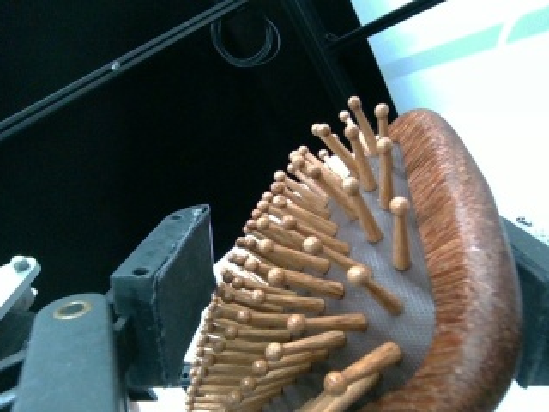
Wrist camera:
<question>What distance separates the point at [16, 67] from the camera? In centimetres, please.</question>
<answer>109.3 centimetres.</answer>
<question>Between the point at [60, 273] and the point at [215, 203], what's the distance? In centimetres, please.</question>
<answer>54.8 centimetres.</answer>
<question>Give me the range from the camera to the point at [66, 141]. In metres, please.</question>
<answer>1.158 metres.</answer>
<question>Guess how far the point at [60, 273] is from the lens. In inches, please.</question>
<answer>47.1 inches.</answer>
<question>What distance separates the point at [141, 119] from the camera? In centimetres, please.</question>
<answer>127.5 centimetres.</answer>
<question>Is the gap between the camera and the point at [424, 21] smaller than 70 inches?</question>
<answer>Yes.</answer>
